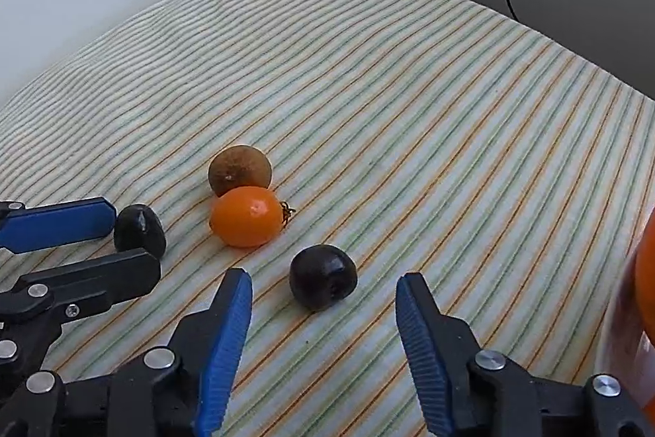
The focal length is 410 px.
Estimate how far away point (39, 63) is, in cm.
27.6
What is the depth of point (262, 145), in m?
0.197
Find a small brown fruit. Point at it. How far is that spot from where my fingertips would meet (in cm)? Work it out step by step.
Where the fingertips would meet: at (322, 293), depth ~ 12.9 cm
Small brown fruit: at (240, 165), depth ~ 16.6 cm
Forward = object depth - fingertip depth = 16.6 - 12.9 = 3.7 cm
Right of the fingertips ~ -3.3 cm
Down from the fingertips ~ -4.3 cm
Straight-line distance = sqrt(forward**2 + right**2 + down**2) = sqrt(3.7**2 + (-3.3)**2 + (-4.3)**2) = 6.6 cm
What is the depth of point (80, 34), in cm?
29.1
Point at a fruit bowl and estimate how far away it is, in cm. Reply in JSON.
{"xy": [626, 353], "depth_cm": 9.2}
